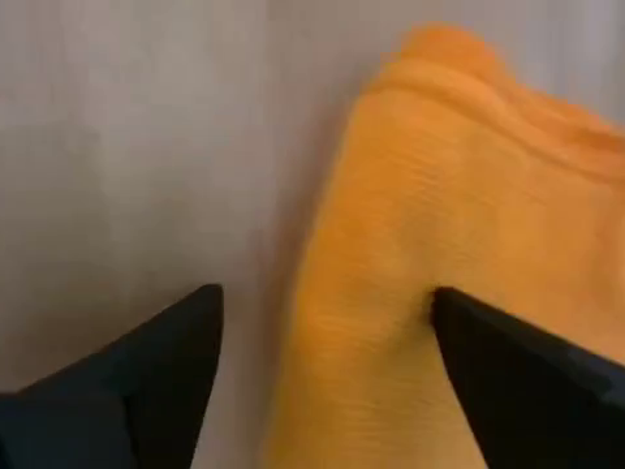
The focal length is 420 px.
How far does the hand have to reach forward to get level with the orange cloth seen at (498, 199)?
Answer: 0.015 m.
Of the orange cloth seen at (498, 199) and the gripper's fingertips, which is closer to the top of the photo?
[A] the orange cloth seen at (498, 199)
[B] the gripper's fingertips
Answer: [A]
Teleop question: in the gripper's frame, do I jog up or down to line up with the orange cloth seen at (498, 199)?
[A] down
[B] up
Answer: [B]
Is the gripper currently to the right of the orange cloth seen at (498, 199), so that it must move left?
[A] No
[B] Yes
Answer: [A]
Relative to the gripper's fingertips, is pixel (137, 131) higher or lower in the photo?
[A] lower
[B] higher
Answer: [B]
